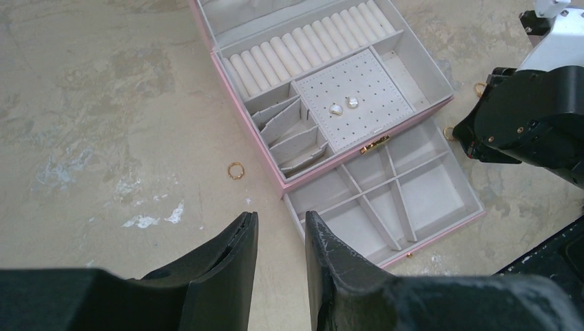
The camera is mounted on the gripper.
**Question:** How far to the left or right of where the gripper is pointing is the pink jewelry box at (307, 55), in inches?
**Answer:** Around 0.8 inches to the right.

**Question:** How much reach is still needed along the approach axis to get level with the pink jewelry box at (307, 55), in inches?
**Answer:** Approximately 9.9 inches.

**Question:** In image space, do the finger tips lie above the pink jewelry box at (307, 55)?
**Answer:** No.

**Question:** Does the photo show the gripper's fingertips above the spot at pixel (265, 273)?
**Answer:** Yes.

